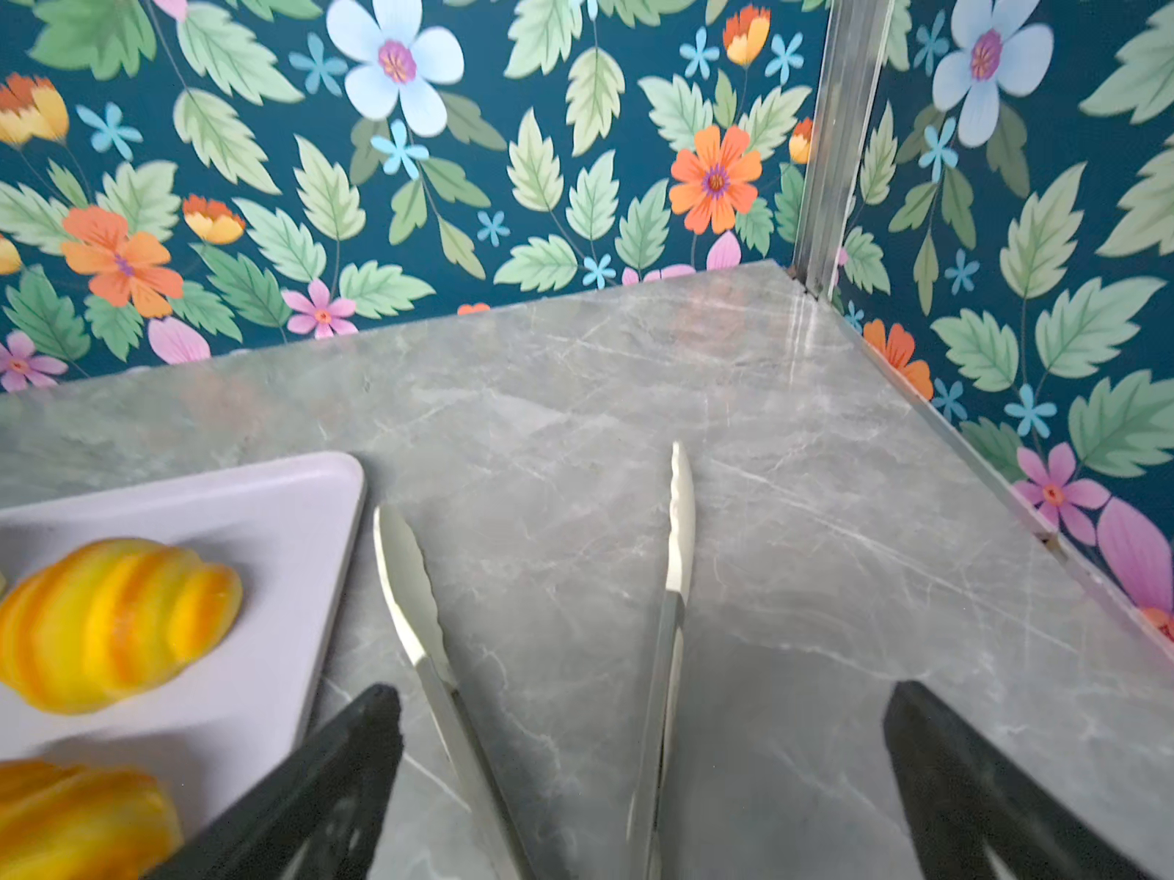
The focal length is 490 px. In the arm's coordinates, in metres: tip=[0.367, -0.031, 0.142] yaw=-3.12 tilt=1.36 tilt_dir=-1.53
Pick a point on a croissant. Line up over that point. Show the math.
Croissant: at (111, 618)
Spot straight below the gripper: (666, 869)
Error right in the image ≈ -0.228 m
Error up in the image ≈ 0.074 m
Image right, in the arm's axes = (cos(yaw), sin(yaw)) = (cos(-3.12), sin(-3.12)) = (-1.000, -0.022)
Image up, in the arm's axes = (-sin(yaw), cos(yaw)) = (0.022, -1.000)
Move = error right × image right + error up × image up = -0.228 × (-1.000, -0.022) + 0.074 × (0.022, -1.000) = (0.230, -0.069) m
Goal = tip + move = (0.367, -0.031) + (0.230, -0.069) = (0.597, -0.100) m
Distance to move = √(0.230² + (-0.069)²) = 0.240 m
Lined up already (within 0.02 m)? 0.240 ≥ 0.02, so no
